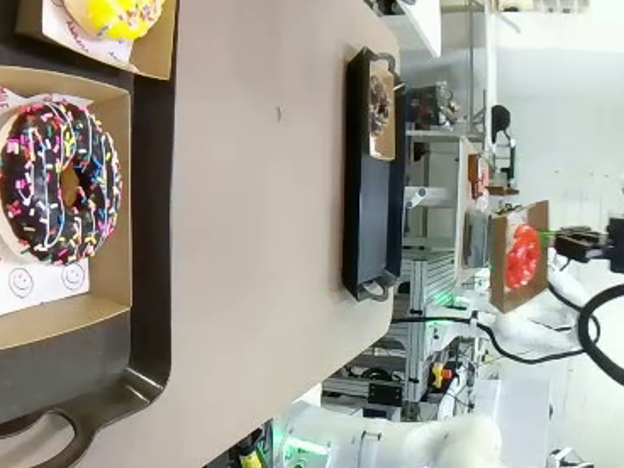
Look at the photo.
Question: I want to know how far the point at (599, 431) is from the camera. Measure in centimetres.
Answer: 384.6

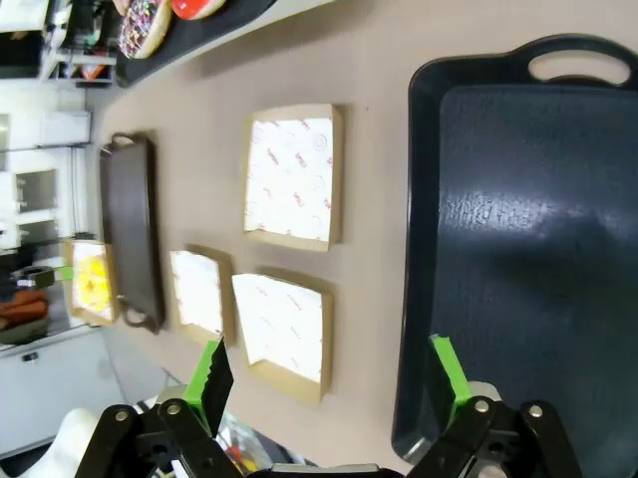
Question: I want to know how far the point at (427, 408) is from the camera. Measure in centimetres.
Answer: 33.4

